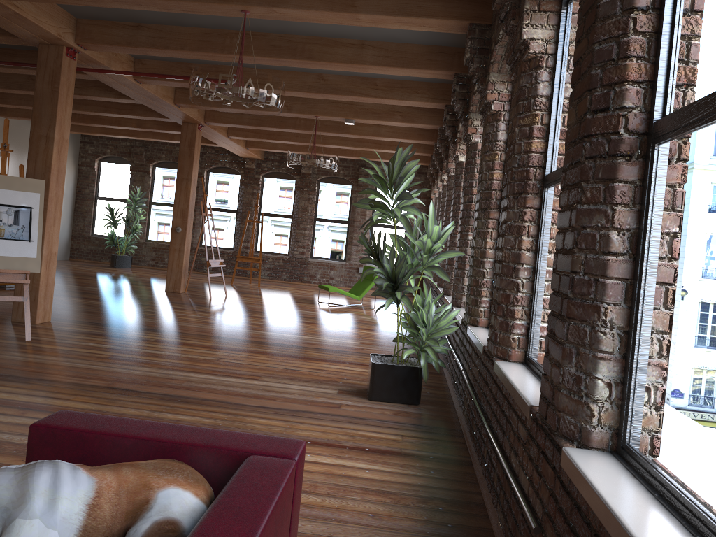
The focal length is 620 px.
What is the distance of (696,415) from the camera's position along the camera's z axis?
1.49 meters

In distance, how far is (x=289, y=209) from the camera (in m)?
16.1

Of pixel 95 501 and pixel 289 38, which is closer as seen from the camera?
pixel 95 501

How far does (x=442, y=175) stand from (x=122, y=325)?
5855mm

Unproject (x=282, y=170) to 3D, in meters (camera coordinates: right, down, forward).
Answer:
(-1.93, -1.77, 15.93)

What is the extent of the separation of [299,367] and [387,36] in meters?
3.45

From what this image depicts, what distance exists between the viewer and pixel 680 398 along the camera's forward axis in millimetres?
1581

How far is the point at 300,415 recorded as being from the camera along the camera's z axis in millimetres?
4375

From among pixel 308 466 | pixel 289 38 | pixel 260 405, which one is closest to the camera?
pixel 308 466

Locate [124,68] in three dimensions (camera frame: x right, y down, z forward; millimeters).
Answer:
(-3017, -2206, 7989)

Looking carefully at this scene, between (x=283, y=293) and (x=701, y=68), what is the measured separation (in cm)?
1179

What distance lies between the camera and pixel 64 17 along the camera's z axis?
21.5 feet

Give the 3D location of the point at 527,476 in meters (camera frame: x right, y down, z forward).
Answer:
(0.66, 0.92, 2.41)

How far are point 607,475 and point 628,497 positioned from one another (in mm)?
146

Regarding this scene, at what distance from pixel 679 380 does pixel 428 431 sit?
289 centimetres

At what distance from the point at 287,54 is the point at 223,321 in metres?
3.68

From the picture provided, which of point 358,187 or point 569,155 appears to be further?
point 358,187

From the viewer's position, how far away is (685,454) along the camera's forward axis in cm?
153

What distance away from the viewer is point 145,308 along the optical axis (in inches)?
348

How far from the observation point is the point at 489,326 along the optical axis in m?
3.73

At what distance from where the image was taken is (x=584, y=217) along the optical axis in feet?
6.76

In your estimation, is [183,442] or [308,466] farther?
[308,466]

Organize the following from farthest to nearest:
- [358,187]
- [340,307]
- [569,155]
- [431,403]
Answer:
[358,187] > [340,307] > [431,403] > [569,155]
